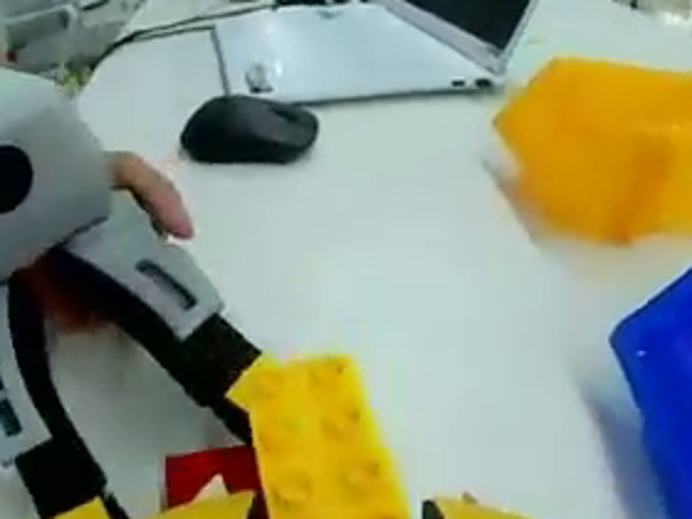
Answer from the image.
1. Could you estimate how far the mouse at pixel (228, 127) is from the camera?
It's about 33.9 cm away.
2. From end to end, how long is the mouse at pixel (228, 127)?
Best guess, 9.1 cm.
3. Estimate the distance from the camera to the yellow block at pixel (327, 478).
11.3 cm.
